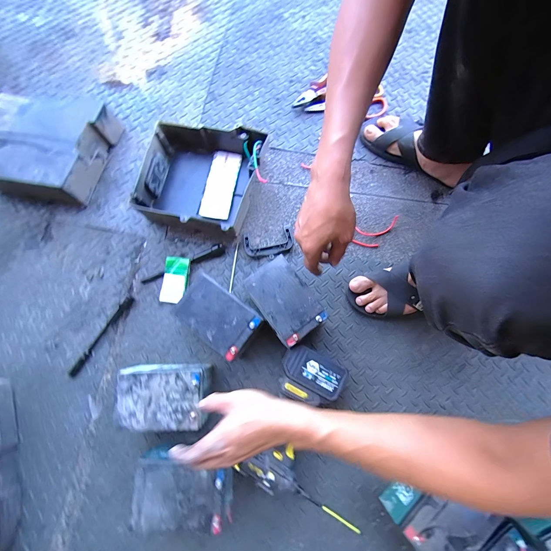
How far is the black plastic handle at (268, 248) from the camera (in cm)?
63.2
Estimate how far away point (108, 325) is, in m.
0.58
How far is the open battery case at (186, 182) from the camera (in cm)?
62.7
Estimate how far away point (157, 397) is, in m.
0.47
